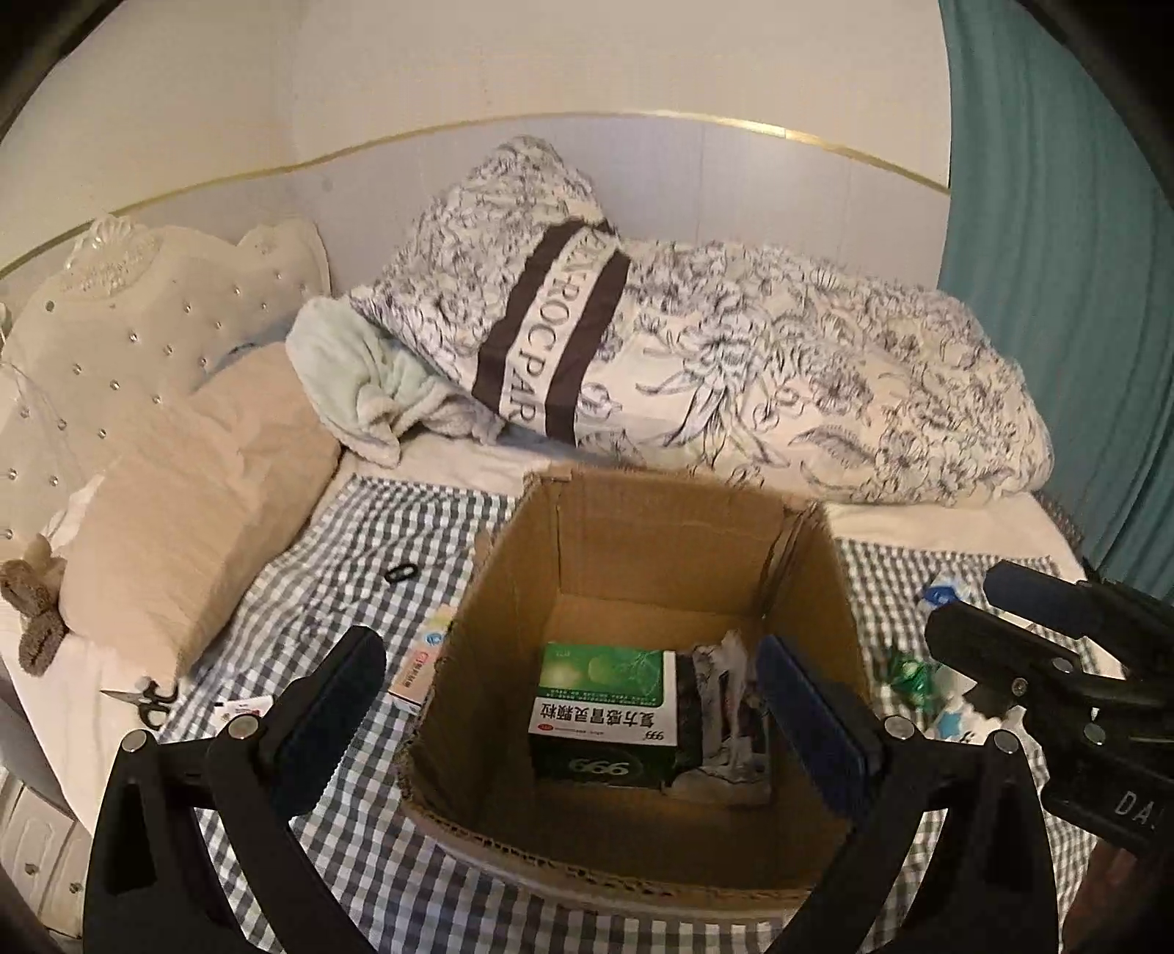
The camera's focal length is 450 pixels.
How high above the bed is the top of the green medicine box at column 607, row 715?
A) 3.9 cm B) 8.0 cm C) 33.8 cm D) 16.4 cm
B) 8.0 cm
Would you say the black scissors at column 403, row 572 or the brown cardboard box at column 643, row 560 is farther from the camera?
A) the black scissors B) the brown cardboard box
A) the black scissors
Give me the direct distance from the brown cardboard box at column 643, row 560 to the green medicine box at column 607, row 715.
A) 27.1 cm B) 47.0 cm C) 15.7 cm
C) 15.7 cm
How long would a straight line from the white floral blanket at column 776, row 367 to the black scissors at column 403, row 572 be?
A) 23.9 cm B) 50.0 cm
B) 50.0 cm
